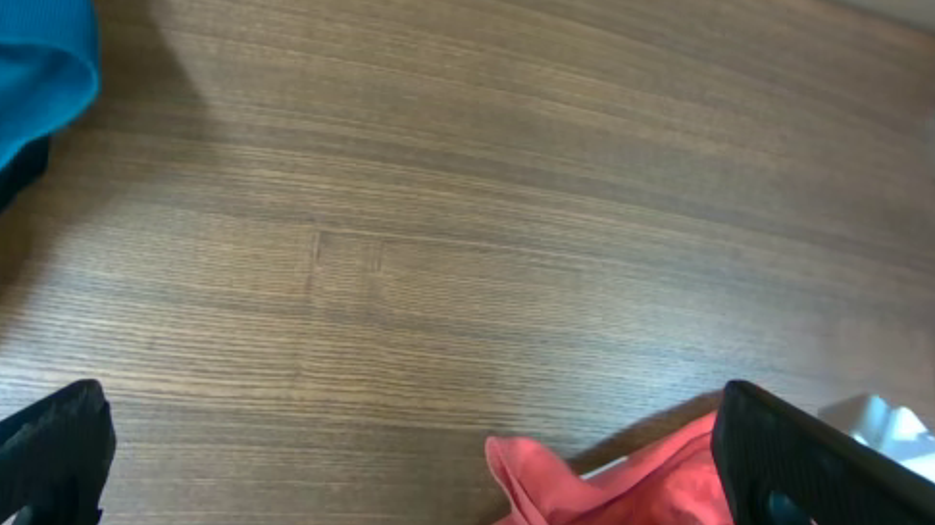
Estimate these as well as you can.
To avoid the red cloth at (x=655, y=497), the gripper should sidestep left.
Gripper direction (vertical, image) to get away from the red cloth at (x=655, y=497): up.
